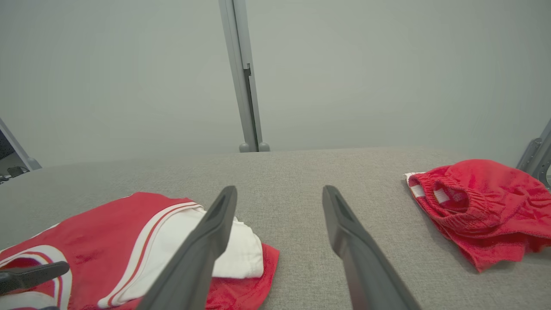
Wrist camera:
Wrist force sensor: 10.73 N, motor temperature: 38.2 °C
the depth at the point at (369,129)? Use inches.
Approx. 29.0 inches
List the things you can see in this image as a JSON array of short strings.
["red and white garment", "crumpled red garment", "gripper fingers", "grey surface", "pale wall panel", "metal post"]
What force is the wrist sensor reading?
10.73 N
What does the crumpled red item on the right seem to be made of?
It seems to be made of fabric.
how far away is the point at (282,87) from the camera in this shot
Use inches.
Approx. 27.0 inches
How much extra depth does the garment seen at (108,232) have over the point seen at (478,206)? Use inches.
Approx. 1.2 inches
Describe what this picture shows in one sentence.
A two-fingered gripper is held over a grey surface with a red and white garment on the left and a bunched-up red one on the right, in front of a pale wall with a metal post.
